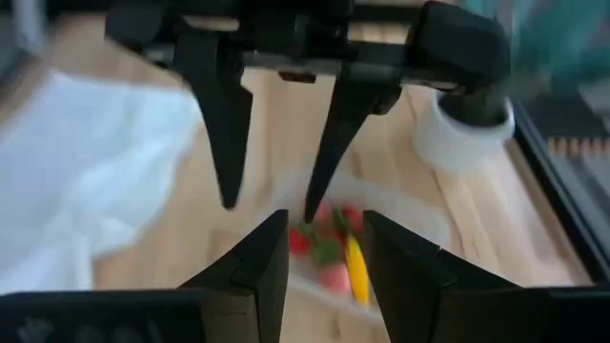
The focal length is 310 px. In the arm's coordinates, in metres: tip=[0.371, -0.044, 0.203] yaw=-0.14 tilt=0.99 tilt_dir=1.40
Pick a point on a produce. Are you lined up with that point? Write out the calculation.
Produce: at (334, 276)
Going straight down, the gripper lands at: (304, 329)
Gap right in the image ≈ 0.027 m
Gap up in the image ≈ 0.044 m
Image right, in the arm's axes = (cos(yaw), sin(yaw)) = (cos(-0.14), sin(-0.14)) = (0.990, -0.140)
Image up, in the arm's axes = (-sin(yaw), cos(yaw)) = (0.140, 0.990)
Move = gap right × image right + gap up × image up = 0.027 × (0.990, -0.140) + 0.044 × (0.140, 0.990) = (0.033, 0.040) m
Goal = tip + move = (0.371, -0.044) + (0.033, 0.040) = (0.404, -0.004) m
Length of the move = √(0.033² + 0.040²) = 0.052 m
Lined up (within 0.02 m)? 0.052 ≥ 0.02, so no
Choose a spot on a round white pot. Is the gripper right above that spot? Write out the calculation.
Round white pot: at (467, 133)
Going straight down, the gripper lands at: (304, 329)
Gap right in the image ≈ 0.187 m
Gap up in the image ≈ 0.198 m
Image right, in the arm's axes = (cos(yaw), sin(yaw)) = (cos(-0.14), sin(-0.14)) = (0.990, -0.140)
Image up, in the arm's axes = (-sin(yaw), cos(yaw)) = (0.140, 0.990)
Move = gap right × image right + gap up × image up = 0.187 × (0.990, -0.140) + 0.198 × (0.140, 0.990) = (0.213, 0.170) m
Goal = tip + move = (0.371, -0.044) + (0.213, 0.170) = (0.584, 0.126) m
Length of the move = √(0.213² + 0.170²) = 0.273 m
Lined up (within 0.02 m)? 0.273 ≥ 0.02, so no
